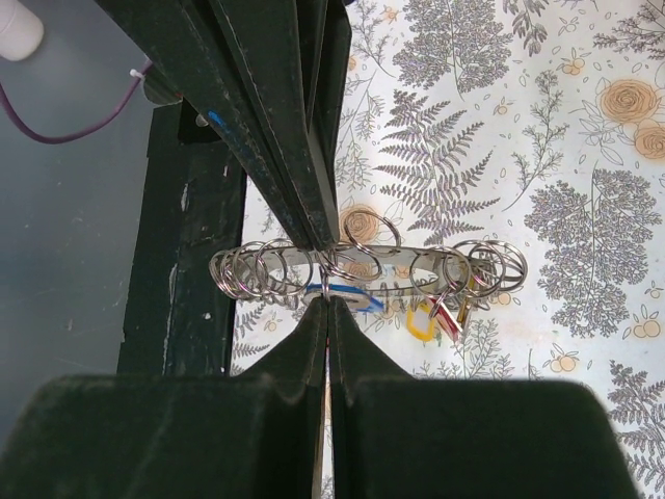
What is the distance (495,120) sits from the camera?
1.148ft

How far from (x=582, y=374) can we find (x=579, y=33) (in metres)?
0.284

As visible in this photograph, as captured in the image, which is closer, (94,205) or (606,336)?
(606,336)

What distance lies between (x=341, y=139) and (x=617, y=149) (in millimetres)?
229

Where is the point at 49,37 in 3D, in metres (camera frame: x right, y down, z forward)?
(-0.406, -0.310, 0.579)

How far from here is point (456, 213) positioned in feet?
1.111

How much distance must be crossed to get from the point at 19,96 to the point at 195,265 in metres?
0.415

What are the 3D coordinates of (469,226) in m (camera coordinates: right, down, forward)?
(0.111, -0.023, 0.333)

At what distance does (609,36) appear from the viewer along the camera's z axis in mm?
339

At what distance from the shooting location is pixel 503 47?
1.198ft

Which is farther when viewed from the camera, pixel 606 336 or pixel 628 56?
pixel 628 56

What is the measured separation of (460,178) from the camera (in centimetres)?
34.6

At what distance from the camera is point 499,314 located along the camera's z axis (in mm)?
309

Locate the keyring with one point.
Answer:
[405, 252]

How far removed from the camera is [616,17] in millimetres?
342

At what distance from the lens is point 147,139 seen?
0.467m

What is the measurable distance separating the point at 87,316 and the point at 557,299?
0.444 m

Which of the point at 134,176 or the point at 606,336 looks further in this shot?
the point at 134,176
